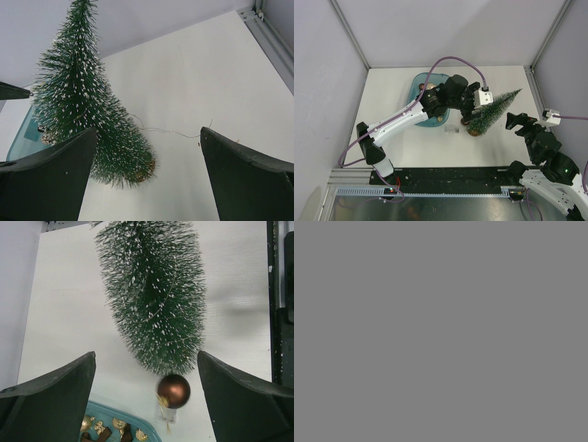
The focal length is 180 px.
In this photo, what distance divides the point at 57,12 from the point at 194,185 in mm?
709

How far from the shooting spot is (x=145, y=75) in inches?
24.49

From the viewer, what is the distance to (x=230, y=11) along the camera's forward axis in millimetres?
647

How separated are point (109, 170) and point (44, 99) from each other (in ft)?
0.465

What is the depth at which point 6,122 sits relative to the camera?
2.585 feet

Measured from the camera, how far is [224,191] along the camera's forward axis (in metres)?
0.102

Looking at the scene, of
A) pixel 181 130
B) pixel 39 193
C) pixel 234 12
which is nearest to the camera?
pixel 39 193

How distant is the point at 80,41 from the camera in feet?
0.432

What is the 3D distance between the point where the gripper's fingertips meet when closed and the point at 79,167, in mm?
59

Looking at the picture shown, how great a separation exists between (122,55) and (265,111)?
548mm

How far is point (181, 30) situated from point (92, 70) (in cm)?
62.8

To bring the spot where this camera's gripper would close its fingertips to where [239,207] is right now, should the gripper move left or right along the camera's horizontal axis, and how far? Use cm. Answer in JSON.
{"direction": "right", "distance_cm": 4.5}

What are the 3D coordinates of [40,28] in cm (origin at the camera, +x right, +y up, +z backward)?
(-41.3, 31.7, -67.7)

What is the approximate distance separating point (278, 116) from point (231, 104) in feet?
0.332

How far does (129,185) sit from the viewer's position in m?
0.438

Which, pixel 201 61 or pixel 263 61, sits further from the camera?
pixel 201 61

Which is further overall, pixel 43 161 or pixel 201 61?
pixel 201 61

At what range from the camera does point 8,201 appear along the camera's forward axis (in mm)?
60

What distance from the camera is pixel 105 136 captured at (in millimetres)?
199

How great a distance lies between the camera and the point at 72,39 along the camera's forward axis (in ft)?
0.434

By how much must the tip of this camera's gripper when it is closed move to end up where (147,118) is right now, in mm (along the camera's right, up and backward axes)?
(-3, -3, -375)

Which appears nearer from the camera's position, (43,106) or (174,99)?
(43,106)

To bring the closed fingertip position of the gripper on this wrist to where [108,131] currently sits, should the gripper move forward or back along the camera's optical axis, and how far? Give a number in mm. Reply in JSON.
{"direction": "forward", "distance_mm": 47}

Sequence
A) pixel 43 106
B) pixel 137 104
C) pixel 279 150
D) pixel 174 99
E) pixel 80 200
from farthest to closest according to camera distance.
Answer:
pixel 137 104 > pixel 174 99 > pixel 279 150 > pixel 43 106 > pixel 80 200

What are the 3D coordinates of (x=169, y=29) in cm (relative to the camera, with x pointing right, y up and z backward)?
(8.1, 32.1, -70.3)

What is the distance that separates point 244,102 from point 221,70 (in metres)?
0.127

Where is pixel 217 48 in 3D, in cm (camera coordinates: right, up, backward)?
(21.9, 19.9, -56.7)
